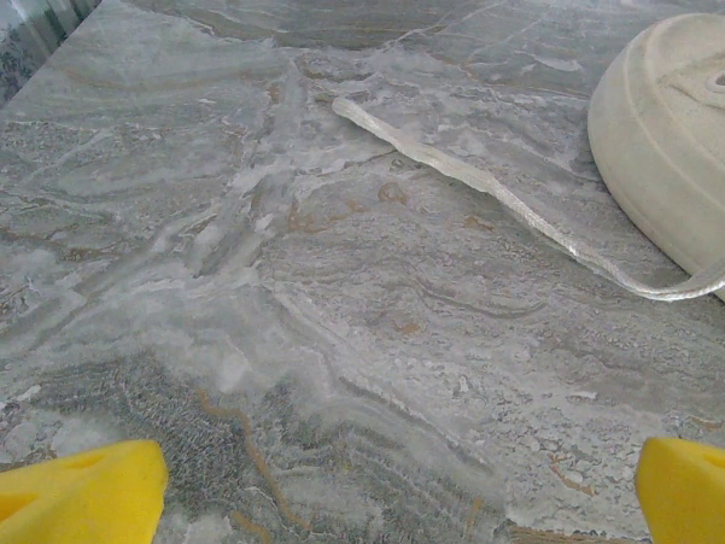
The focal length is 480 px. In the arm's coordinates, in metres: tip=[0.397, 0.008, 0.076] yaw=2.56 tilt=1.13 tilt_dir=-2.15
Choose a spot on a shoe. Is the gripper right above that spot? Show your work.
Shoe: at (679, 123)
Going straight down, the gripper lands at: (401, 535)
Gap right in the image ≈ 0.113 m
Gap up in the image ≈ 0.140 m
Image right, in the arm's axes = (cos(yaw), sin(yaw)) = (cos(2.56), sin(2.56)) = (-0.836, 0.549)
Image up, in the arm's axes = (-sin(yaw), cos(yaw)) = (-0.549, -0.836)
Move = gap right × image right + gap up × image up = 0.113 × (-0.836, 0.549) + 0.140 × (-0.549, -0.836) = (-0.171, -0.055) m
Target = tip + move = (0.397, 0.008) + (-0.171, -0.055) = (0.226, -0.047) m
Length of the move = √((-0.171)² + (-0.055)²) = 0.180 m
Lined up (within 0.02 m)? 0.180 ≥ 0.02, so no
